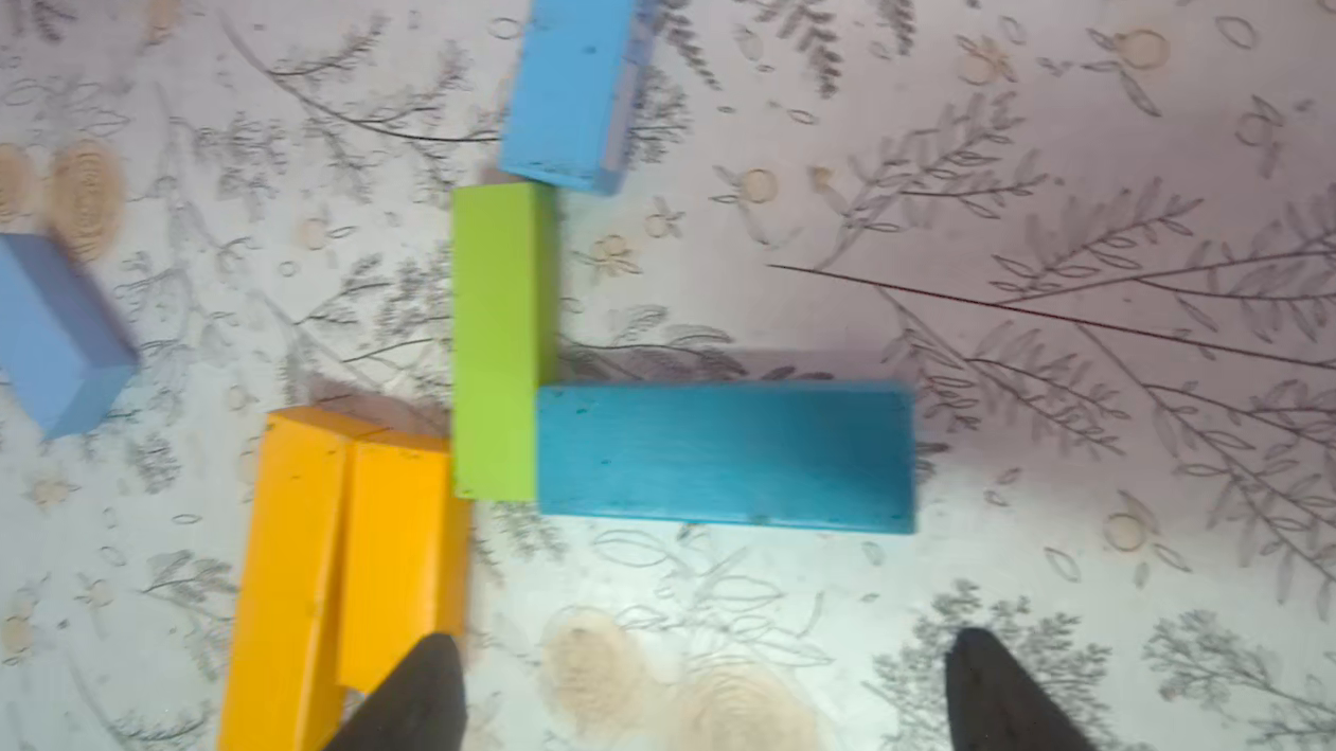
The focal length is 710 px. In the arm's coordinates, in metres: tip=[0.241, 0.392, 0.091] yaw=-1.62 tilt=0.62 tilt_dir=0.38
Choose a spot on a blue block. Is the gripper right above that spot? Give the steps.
Blue block: pixel (800, 456)
Going straight down, the gripper lands at: (797, 530)
Gap right in the picture ≈ 0.003 m
Gap up in the picture ≈ 0.019 m
Picture right, in the arm's axes = (cos(yaw), sin(yaw)) = (cos(-1.62), sin(-1.62)) = (-0.049, -0.999)
Picture up, in the arm's axes = (-sin(yaw), cos(yaw)) = (0.999, -0.049)
Move = gap right × picture right + gap up × picture up = 0.003 × (-0.049, -0.999) + 0.019 × (0.999, -0.049) = (0.019, -0.004) m
New position = tip + move = (0.241, 0.392) + (0.019, -0.004) = (0.260, 0.388) m
Length of the move = √(0.019² + (-0.004)²) = 0.019 m
Lined up (within 0.02 m)? 0.019 < 0.02, so yes
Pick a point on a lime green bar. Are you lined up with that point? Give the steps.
Lime green bar: pixel (503, 217)
Going straight down, the gripper lands at: (797, 530)
Gap right in the picture ≈ -0.072 m
Gap up in the picture ≈ 0.072 m
Picture right, in the arm's axes = (cos(yaw), sin(yaw)) = (cos(-1.62), sin(-1.62)) = (-0.049, -0.999)
Picture up, in the arm's axes = (-sin(yaw), cos(yaw)) = (0.999, -0.049)
Move = gap right × picture right + gap up × picture up = -0.072 × (-0.049, -0.999) + 0.072 × (0.999, -0.049) = (0.075, 0.068) m
New position = tip + move = (0.241, 0.392) + (0.075, 0.068) = (0.316, 0.460) m
Length of the move = √(0.075² + 0.068²) = 0.101 m
Lined up (within 0.02 m)? 0.101 ≥ 0.02, so no
